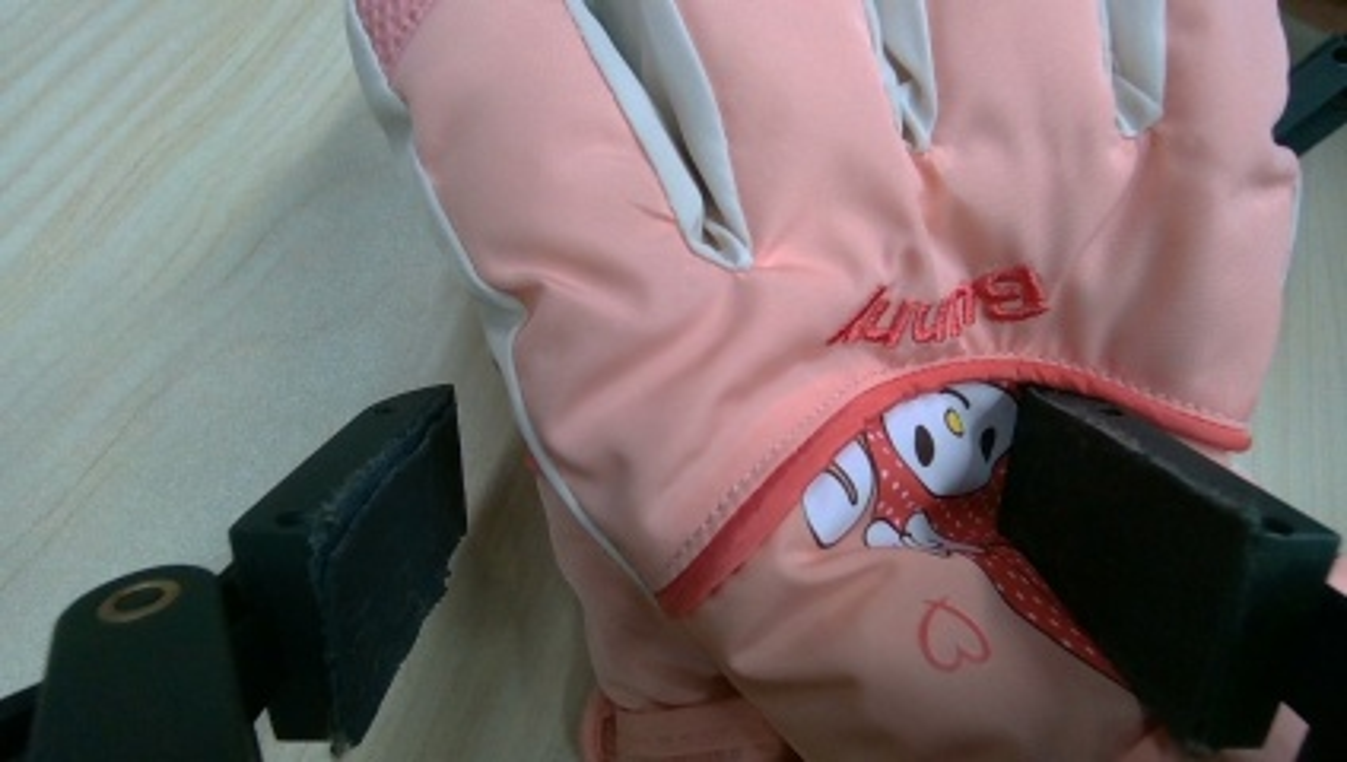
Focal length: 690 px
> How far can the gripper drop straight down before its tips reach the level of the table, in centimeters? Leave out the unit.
2.3
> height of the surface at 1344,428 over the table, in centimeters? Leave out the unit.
0.0
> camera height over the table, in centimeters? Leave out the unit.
12.6
